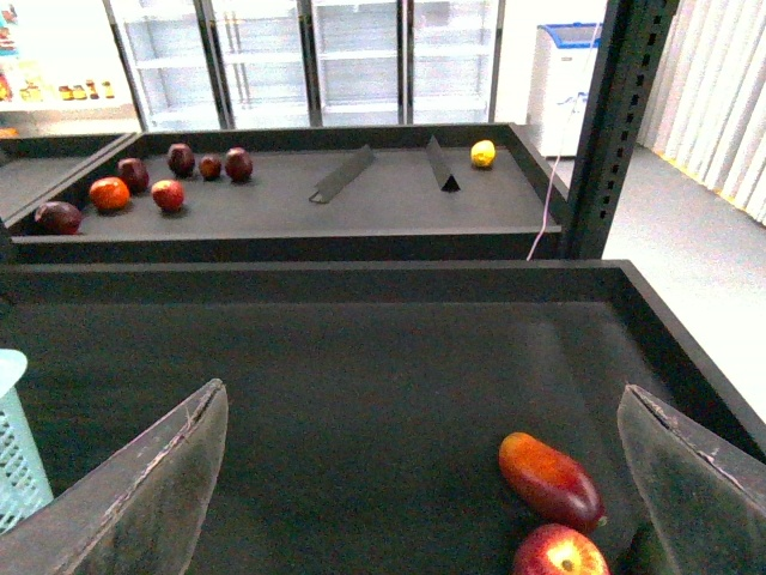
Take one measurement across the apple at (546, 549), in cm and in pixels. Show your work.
Physical size: about 6.5 cm
Edge pixels: (518, 549), (597, 549)
Apparent size = 597 - 518 = 79 px
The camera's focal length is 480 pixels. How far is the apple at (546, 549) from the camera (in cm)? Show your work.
Distance from the camera = focal length * physical size / apparent size = 480 * 6.5 / 79 = 39.5 cm
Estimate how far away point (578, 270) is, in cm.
79.2
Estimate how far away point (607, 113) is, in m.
0.696
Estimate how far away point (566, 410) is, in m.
0.617
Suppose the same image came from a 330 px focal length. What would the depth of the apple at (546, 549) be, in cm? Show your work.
Distance from the camera = focal length * physical size / apparent size = 330 * 6.5 / 79 = 27.2 cm
